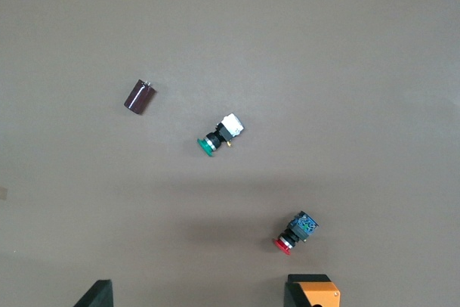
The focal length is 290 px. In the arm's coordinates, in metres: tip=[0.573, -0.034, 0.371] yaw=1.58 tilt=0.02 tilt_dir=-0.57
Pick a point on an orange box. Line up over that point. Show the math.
Orange box: pixel (320, 296)
Where the gripper would land: (214, 188)
Offset right in the picture ≈ 0.183 m
Offset up in the picture ≈ -0.187 m
Picture right, in the arm's axes = (cos(yaw), sin(yaw)) = (cos(1.58), sin(1.58)) = (-0.009, 1.000)
Picture up, in the arm's axes = (-sin(yaw), cos(yaw)) = (-1.000, -0.009)
Move = offset right × picture right + offset up × picture up = 0.183 × (-0.009, 1.000) + (-0.187) × (-1.000, -0.009) = (0.185, 0.185) m
New position = tip + move = (0.573, -0.034) + (0.185, 0.185) = (0.758, 0.151) m
Distance to move = √(0.185² + 0.185²) = 0.262 m
Lined up to begin with (within 0.02 m)? 0.262 ≥ 0.02, so no
